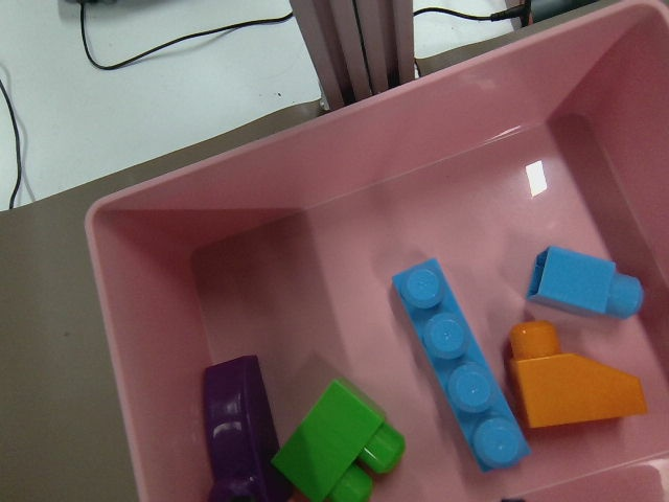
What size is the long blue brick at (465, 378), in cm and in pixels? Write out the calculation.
True size ≈ 12.3 cm
Opposite edges: (410, 268), (508, 465)
Size in the image = √((508 − 410)² + (465 − 268)²) = 220 px
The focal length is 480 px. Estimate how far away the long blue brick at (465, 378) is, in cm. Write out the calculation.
Distance = focal length × true size ÷ size in the image = 480 × 12.3 ÷ 220 = 26.8 cm
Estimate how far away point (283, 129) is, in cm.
37.2
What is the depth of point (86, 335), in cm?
37.2
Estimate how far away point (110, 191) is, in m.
0.393
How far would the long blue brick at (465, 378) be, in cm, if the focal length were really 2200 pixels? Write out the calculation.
Distance = focal length × true size ÷ size in the image = 2200 × 12.3 ÷ 220 = 123.0 cm
